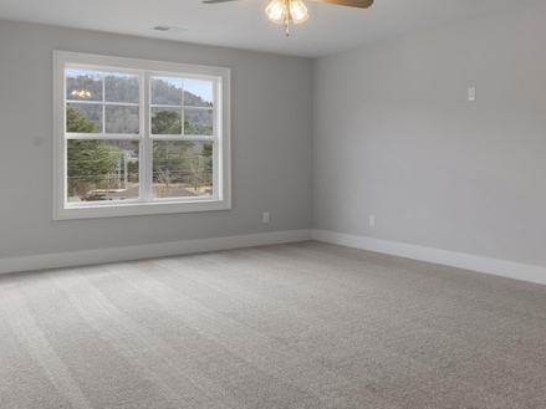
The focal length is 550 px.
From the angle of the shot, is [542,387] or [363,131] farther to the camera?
[363,131]

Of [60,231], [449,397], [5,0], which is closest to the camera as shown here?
[449,397]

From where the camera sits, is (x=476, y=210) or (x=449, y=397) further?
(x=476, y=210)

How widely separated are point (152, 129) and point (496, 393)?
487cm

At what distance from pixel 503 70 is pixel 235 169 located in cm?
331

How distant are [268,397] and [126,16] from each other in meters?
4.05

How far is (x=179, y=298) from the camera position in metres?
4.42

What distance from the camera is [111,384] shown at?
9.11 feet

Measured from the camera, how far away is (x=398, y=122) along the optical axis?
20.3 feet

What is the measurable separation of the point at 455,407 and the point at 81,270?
4.19m

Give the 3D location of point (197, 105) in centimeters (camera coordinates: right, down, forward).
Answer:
(-92, -121, 671)

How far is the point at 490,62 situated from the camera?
518 cm

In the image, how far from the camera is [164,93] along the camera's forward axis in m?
6.46

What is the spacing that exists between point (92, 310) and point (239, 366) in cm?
165

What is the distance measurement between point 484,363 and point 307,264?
9.67ft

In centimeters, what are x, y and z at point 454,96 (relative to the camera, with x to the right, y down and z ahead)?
(187, -111, 555)

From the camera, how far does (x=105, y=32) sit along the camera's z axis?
5928 mm

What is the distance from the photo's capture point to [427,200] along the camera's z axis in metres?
5.88

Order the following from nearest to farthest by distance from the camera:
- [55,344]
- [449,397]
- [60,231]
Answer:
[449,397], [55,344], [60,231]

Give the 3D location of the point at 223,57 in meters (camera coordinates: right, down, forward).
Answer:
(-0.60, -1.78, 6.69)

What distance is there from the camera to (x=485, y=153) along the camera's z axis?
526cm

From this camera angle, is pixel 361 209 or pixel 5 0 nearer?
pixel 5 0

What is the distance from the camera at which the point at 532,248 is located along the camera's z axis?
192 inches
